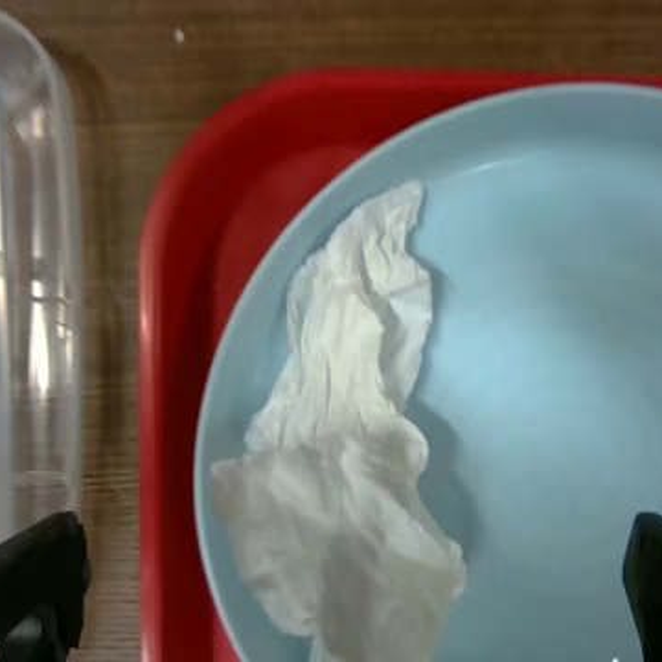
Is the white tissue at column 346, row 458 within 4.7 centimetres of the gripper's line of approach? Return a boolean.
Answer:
True
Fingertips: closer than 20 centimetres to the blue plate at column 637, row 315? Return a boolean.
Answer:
True
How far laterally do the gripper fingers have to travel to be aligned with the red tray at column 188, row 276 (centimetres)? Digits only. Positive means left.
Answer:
4.3
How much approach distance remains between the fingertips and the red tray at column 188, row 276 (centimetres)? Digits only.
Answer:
7.3
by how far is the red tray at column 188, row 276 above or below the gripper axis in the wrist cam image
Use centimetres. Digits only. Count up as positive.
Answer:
1.8
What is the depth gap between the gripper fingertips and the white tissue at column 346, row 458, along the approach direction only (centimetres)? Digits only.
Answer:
4.8
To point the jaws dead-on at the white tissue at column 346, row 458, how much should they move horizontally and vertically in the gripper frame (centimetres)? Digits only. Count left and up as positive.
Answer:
(0.3, -2.1)
